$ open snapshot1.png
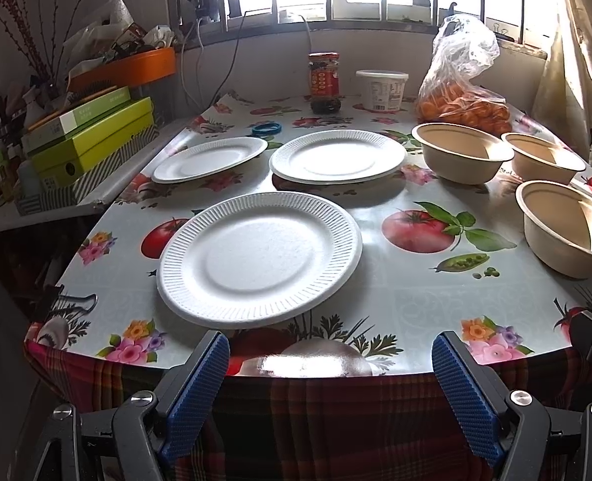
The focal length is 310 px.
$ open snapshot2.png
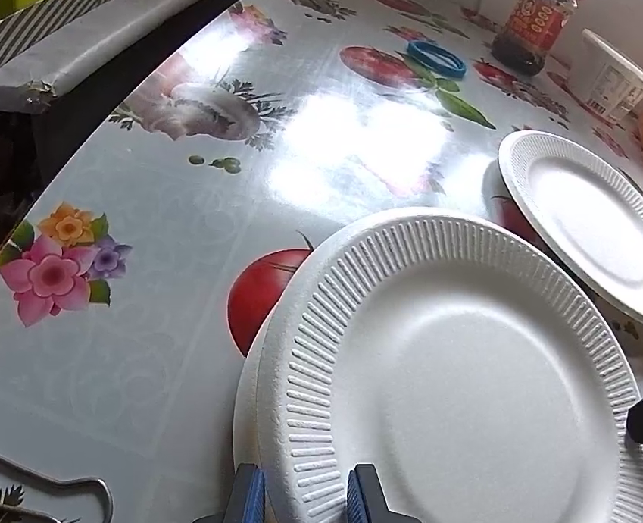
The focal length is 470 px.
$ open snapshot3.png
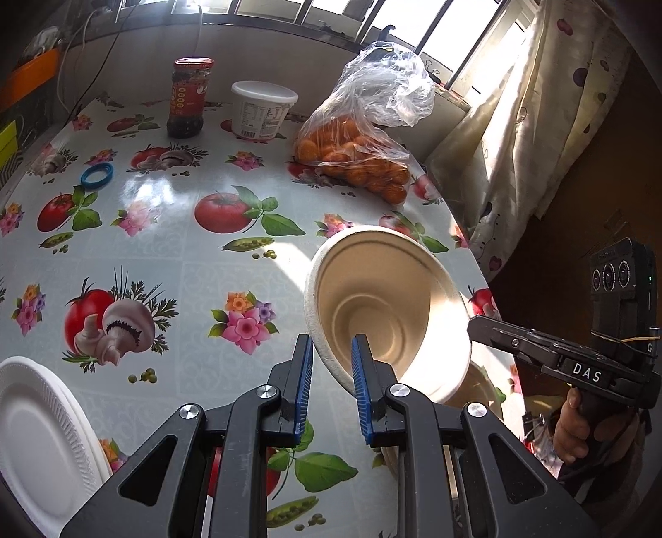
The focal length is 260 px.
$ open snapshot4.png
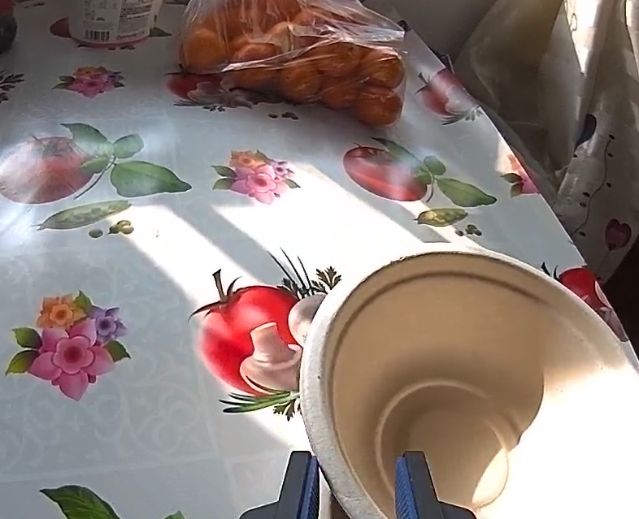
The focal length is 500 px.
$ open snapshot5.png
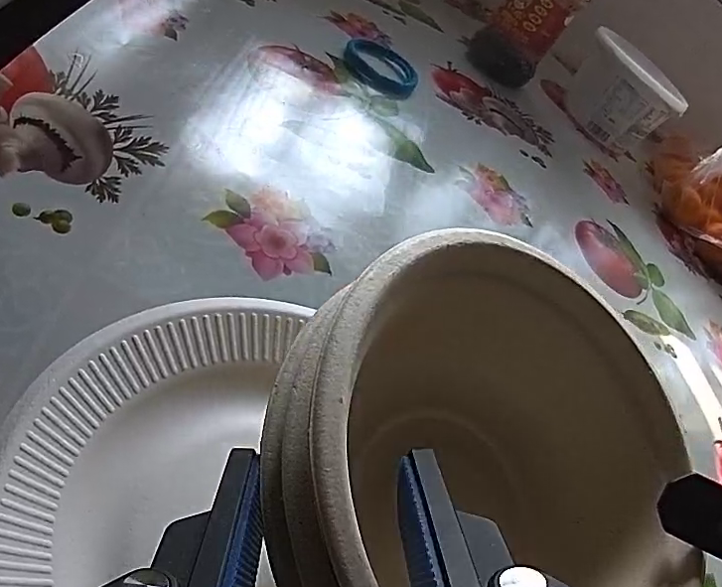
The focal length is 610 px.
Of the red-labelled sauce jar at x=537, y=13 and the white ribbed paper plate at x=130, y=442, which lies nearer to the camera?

The white ribbed paper plate, it seems.

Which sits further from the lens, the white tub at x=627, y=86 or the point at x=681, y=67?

The point at x=681, y=67 is deeper.

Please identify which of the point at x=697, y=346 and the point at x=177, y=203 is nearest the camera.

It's the point at x=177, y=203.

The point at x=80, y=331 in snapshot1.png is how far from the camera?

Around 210 mm.

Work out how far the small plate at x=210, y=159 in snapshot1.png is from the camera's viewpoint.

Around 461 mm.

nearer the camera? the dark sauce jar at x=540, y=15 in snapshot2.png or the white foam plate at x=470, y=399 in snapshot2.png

Should be the white foam plate.

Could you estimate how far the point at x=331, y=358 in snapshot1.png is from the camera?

174 mm or so.

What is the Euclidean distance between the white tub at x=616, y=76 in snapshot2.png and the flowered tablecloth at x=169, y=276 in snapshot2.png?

That's roughly 558 mm.

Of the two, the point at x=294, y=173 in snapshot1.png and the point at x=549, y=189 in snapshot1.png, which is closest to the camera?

Closer: the point at x=549, y=189 in snapshot1.png

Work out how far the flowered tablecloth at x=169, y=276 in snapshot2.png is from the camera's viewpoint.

172 mm, roughly.

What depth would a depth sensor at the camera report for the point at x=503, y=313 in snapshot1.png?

Somewhere near 179 mm.

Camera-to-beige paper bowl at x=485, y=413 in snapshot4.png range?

186 mm, roughly.

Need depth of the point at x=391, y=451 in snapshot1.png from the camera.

Somewhere near 148 mm.

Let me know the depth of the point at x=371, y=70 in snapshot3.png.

The depth is 275 mm.

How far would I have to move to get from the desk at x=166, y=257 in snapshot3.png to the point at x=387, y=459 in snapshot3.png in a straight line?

It comes to 278 mm.

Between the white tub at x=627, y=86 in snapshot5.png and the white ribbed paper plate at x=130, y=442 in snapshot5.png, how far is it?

525 mm

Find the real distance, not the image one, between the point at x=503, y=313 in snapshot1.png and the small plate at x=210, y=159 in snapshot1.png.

It's about 439 mm.

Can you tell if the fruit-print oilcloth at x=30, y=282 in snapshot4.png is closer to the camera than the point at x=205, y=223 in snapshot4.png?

Yep

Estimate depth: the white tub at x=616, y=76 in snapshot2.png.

It's 455 mm away.

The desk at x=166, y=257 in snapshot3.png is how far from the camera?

211 mm.

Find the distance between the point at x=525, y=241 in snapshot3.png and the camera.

Estimated at 759 mm.

